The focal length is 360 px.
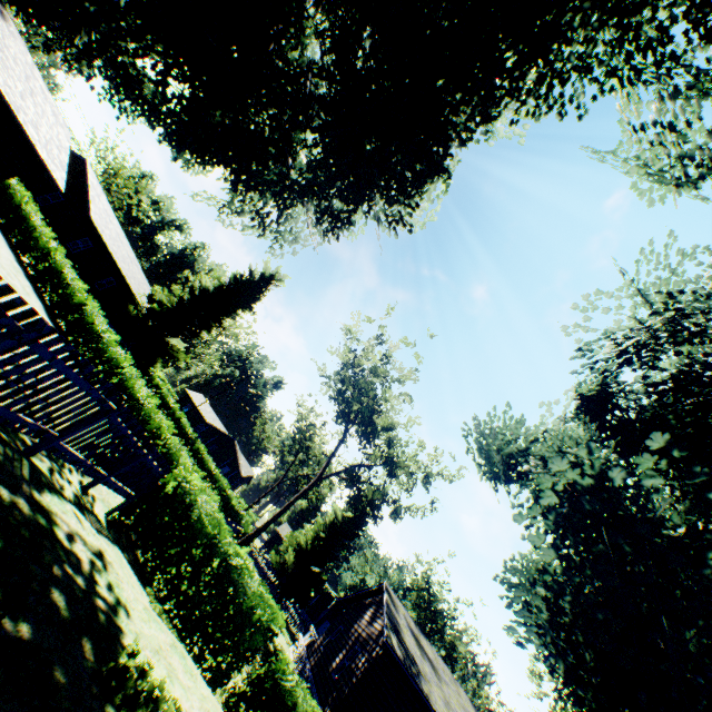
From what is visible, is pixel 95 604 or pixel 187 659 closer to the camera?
pixel 95 604

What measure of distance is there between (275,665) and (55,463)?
722 cm

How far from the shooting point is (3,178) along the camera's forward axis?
58.9 feet

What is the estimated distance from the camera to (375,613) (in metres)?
19.2

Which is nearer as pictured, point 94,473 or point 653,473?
point 94,473

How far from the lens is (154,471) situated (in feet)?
30.0

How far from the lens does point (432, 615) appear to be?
178 feet

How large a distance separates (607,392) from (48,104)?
31789 millimetres

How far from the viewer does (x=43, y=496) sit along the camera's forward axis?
4609 millimetres

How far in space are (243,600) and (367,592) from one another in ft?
52.6

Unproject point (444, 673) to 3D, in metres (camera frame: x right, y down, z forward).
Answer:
(4.46, 16.02, 17.95)

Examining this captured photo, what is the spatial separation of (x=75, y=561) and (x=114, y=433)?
284 centimetres

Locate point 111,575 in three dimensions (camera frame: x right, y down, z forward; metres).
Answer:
(-3.36, 3.02, 4.90)

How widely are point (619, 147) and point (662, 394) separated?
8.31 m

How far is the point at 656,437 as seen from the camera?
9.41 meters

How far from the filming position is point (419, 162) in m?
15.8

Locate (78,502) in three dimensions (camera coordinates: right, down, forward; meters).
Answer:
(-5.44, 2.87, 6.98)

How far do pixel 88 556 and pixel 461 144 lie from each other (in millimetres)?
19608

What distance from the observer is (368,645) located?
16.4m

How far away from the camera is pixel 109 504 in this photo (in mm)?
9961

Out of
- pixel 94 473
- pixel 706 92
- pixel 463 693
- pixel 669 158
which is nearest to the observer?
pixel 94 473

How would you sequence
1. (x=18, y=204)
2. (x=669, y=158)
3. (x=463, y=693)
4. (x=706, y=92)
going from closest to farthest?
(x=706, y=92) → (x=669, y=158) → (x=463, y=693) → (x=18, y=204)

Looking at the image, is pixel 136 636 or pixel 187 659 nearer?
pixel 136 636
